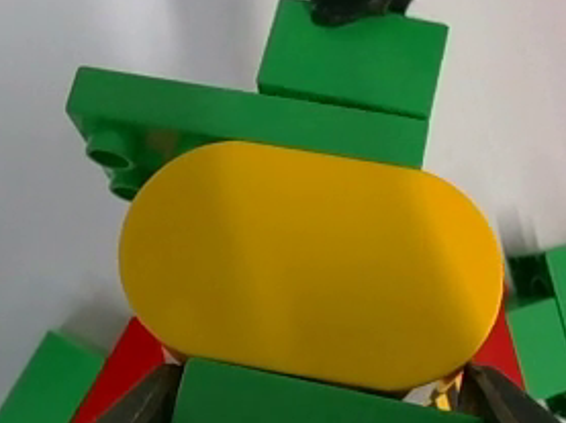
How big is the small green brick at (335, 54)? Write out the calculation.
Physical size ≈ 2.9 cm
Opposite edges: (267, 43), (438, 72)
Size in pixels = √((438 − 267)² + (72 − 43)²) = 173 px
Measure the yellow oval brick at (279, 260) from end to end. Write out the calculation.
Physical size ≈ 6.0 cm
Opposite edges: (121, 234), (500, 297)
Size in pixels = √((500 − 121)² + (297 − 234)²) = 384 px
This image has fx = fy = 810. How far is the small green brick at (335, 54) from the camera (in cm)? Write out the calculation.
Depth = focal length × physical size ÷ size in pixels = 810 × 2.9 ÷ 173 = 13.6 cm
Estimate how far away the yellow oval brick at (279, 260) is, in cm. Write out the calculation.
Depth = focal length × physical size ÷ size in pixels = 810 × 6.0 ÷ 384 = 12.7 cm
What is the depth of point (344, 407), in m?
0.120
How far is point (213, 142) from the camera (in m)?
0.134
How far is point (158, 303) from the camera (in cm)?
12.4
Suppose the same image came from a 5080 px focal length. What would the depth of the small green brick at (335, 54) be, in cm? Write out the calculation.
Depth = focal length × physical size ÷ size in pixels = 5080 × 2.9 ÷ 173 = 85.2 cm
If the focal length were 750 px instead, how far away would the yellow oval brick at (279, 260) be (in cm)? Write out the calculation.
Depth = focal length × physical size ÷ size in pixels = 750 × 6.0 ÷ 384 = 11.7 cm
